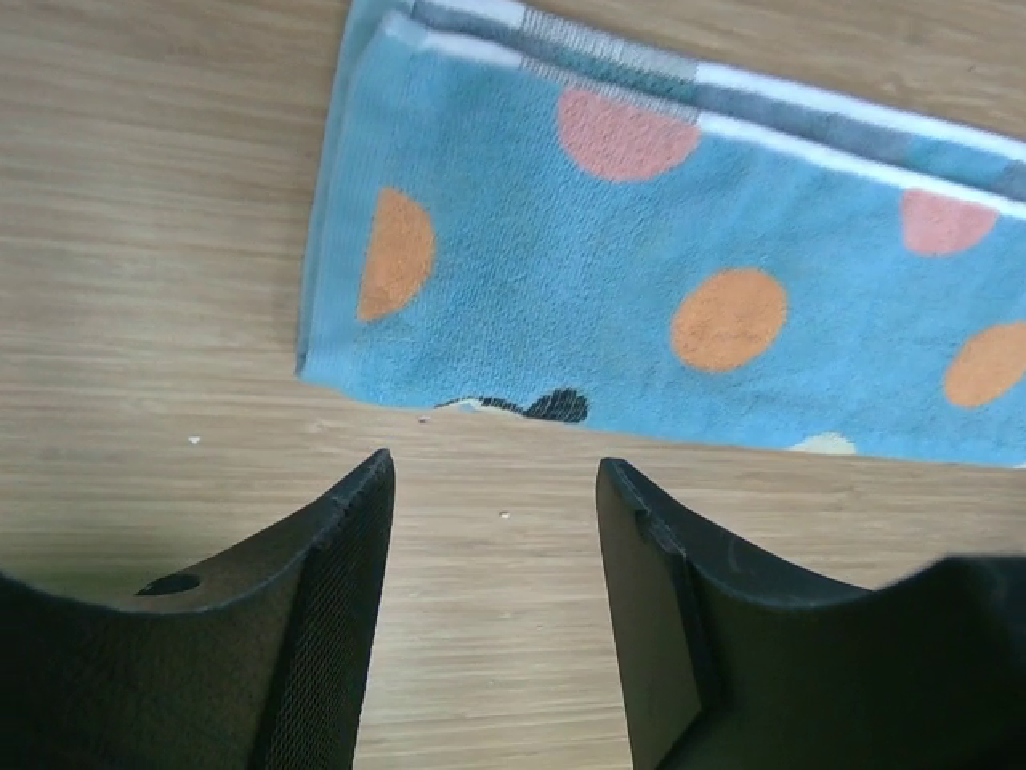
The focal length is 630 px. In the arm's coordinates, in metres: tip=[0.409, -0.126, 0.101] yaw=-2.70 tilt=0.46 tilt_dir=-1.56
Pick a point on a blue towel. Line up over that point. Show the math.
Blue towel: pixel (574, 223)
Spot straight below the gripper: (458, 349)
Error right in the image ≈ 0.040 m
Error up in the image ≈ 0.040 m
Image right, in the arm's axes = (cos(yaw), sin(yaw)) = (cos(-2.70), sin(-2.70)) = (-0.904, -0.427)
Image up, in the arm's axes = (-sin(yaw), cos(yaw)) = (0.427, -0.904)
Move = error right × image right + error up × image up = 0.040 × (-0.904, -0.427) + 0.040 × (0.427, -0.904) = (-0.019, -0.053) m
Target = tip + move = (0.409, -0.126) + (-0.019, -0.053) = (0.390, -0.179) m
Distance to move = √((-0.019)² + (-0.053)²) = 0.056 m
Already lined up (within 0.02 m)? 0.056 ≥ 0.02, so no
